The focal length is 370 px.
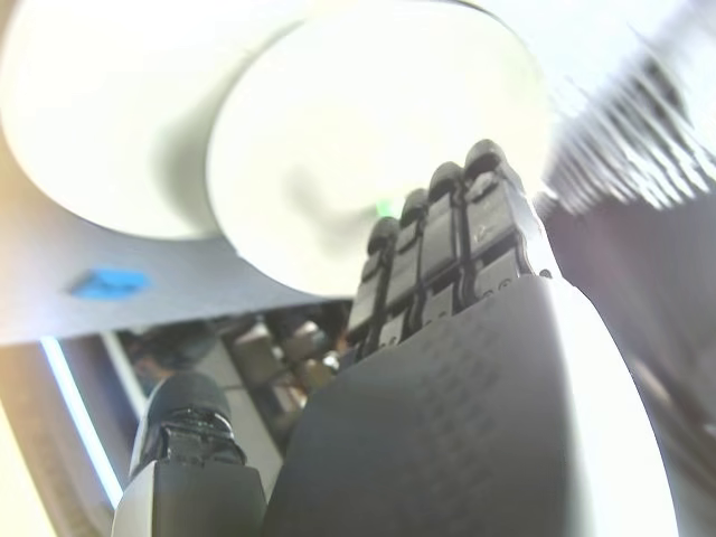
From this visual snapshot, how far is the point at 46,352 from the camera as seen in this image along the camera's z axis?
0.45 m

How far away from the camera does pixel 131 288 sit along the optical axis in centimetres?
26.5

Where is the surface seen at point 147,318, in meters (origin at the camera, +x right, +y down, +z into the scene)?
(-0.224, 0.031, 0.349)

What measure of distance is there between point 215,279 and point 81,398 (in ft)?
0.96

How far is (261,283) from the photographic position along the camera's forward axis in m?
0.43

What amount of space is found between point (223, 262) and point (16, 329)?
5.70 inches

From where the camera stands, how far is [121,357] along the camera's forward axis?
547mm

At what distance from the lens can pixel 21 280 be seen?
203 mm

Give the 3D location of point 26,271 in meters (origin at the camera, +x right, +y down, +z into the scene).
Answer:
(-0.197, -0.008, 0.199)

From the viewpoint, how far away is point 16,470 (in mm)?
380

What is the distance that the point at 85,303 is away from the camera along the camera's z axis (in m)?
0.26

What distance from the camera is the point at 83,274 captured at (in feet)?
0.76

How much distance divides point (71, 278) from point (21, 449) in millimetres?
317

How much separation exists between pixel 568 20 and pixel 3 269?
0.38 m

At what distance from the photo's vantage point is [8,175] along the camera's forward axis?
14.2 cm

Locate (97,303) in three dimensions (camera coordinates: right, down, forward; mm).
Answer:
(-214, 13, 274)

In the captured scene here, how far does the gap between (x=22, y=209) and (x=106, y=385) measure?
1.439 ft
